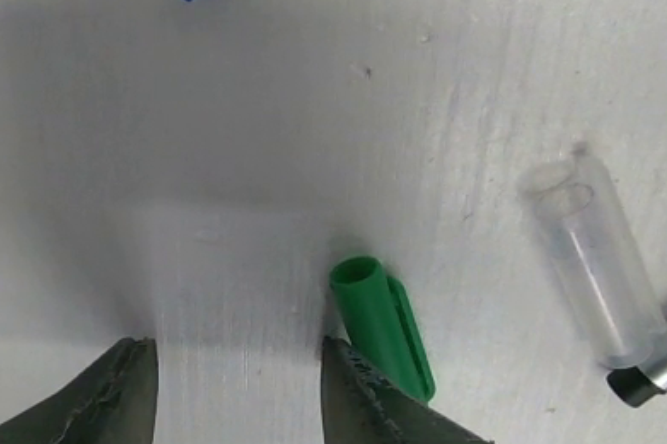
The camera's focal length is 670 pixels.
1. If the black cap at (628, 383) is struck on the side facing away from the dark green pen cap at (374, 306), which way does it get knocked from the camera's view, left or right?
left
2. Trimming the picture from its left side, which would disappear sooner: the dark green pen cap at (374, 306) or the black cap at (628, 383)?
the dark green pen cap
